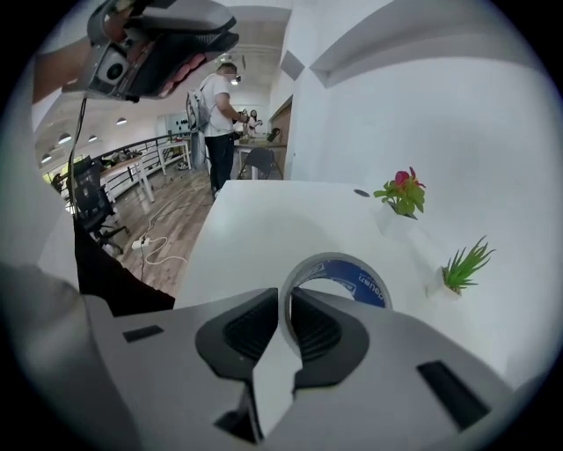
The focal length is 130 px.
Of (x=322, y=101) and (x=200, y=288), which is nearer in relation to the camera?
(x=200, y=288)

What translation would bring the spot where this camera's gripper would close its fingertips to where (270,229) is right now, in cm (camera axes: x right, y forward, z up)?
(-1.9, 15.1, 4.3)

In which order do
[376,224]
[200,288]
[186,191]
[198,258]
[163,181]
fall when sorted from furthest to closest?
[163,181], [186,191], [376,224], [198,258], [200,288]

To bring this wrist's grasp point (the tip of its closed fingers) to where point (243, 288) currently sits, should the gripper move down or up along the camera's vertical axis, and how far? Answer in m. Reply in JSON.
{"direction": "down", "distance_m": 0.031}

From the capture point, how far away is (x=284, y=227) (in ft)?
0.869

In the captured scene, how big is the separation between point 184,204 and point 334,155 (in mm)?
1916

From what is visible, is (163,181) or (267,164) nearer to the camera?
(267,164)

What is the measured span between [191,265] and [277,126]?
12.325 feet

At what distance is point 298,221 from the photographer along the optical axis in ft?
0.936

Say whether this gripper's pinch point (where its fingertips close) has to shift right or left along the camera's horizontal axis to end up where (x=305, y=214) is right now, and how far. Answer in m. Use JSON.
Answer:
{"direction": "right", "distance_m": 0.059}

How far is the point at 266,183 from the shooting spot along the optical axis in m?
0.442

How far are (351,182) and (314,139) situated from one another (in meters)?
0.571

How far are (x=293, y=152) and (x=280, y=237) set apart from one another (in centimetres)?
105.7

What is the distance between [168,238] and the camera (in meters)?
1.115

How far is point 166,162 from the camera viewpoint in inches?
111.33

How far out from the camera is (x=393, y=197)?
0.237 m

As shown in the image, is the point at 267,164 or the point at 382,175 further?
the point at 267,164

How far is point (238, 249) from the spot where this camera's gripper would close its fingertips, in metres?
0.123

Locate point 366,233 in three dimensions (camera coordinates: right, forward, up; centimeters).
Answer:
(18.5, 27.1, -2.2)

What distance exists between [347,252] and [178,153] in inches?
206.06

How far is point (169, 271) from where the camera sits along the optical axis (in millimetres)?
849

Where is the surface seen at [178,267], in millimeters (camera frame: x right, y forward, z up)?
(-867, 898, -355)

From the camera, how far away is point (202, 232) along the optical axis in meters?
0.231

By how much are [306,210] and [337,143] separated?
692 mm

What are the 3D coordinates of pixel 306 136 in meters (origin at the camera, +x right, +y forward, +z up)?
(0.184, 0.958, 0.704)

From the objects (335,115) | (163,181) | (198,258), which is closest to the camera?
(198,258)

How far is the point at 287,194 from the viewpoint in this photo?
1.272ft
